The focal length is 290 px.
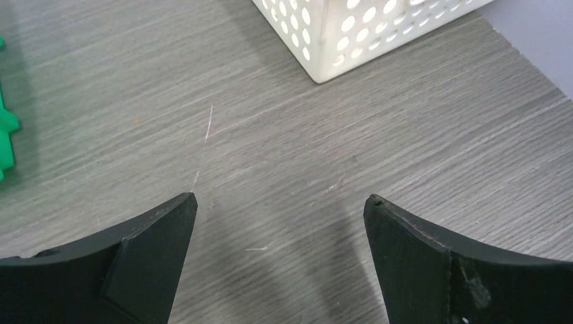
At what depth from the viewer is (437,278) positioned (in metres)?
0.080

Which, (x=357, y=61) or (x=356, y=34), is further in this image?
(x=357, y=61)

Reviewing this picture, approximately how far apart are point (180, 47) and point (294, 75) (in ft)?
0.318

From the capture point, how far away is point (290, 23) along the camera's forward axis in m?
0.197

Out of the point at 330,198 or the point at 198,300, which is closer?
the point at 198,300

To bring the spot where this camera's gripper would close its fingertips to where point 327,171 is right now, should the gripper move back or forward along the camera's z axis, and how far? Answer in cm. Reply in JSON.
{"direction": "forward", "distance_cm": 4.1}

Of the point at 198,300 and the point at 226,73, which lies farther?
the point at 226,73

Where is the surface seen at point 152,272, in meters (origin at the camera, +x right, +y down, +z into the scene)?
(-0.046, 0.038, 0.103)

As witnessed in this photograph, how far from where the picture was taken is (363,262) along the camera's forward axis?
167 mm

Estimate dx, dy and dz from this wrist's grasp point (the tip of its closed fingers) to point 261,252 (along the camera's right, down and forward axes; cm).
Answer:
(-0.9, 3.3, 2.3)

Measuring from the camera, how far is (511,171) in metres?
0.185

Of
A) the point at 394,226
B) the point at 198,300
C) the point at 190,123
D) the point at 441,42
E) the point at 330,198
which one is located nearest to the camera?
the point at 394,226

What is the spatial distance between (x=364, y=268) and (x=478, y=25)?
0.708ft

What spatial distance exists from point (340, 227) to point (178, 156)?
116 millimetres

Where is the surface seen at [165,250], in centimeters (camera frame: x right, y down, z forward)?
(-4.6, 3.3, 11.4)

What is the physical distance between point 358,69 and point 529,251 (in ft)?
0.519

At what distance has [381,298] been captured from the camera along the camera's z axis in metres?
0.160

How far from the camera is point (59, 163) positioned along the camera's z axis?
0.199m

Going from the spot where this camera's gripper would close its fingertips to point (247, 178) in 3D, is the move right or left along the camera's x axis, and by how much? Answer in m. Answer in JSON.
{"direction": "left", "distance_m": 0.020}

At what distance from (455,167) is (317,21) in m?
0.126

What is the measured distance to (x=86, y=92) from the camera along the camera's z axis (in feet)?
0.727

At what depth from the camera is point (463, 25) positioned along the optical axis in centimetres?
23.4

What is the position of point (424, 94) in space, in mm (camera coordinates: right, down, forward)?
(103, -51, 210)

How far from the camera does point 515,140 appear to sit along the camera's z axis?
0.194 meters

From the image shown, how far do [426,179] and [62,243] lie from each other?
23.1cm

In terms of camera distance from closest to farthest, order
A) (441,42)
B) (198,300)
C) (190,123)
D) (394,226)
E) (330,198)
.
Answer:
(394,226) < (198,300) < (330,198) < (190,123) < (441,42)

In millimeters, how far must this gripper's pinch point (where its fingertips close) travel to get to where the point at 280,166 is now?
47
